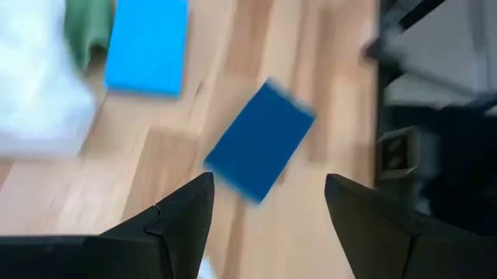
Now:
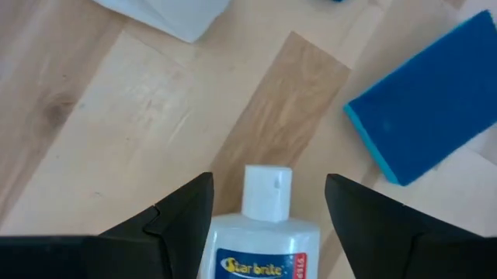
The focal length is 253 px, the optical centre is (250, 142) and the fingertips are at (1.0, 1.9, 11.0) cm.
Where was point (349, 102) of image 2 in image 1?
[204, 159]
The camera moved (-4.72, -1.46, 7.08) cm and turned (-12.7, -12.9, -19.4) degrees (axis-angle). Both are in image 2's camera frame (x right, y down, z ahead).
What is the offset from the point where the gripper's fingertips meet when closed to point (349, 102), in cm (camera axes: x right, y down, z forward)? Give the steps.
In image 1: (204, 159)
Lens distortion: small
Corrected for the turn = (204, 159) rotated by (12.7, 12.9, 19.4) degrees = (267, 97)
Shift in x = 267 - 349 = -82 px
Pixels from centre = 267 - 250 = 17 px
Depth = (focal length * move right - pixels from centre * move ahead) / shift = (253 * (-4.72) - 17 * 7.08) / (-82) = (-1194.16 - 120.36) / (-82) = -1314.52 / (-82) = 16.0 cm
Right of the camera = (x - centre x) * depth / focal length = (349 - 250) * 16.0 / 253 = 6.3 cm
Down from the camera = (y - centre y) * depth / focal length = (102 - 142) * 16.0 / 253 = -2.5 cm
Offset = (right, down, depth) - fingertips = (6.3, -2.5, 16.0) - (1.0, 1.9, 11.0) = (5.3, -4.4, 5.0) cm
Between the fingers? no
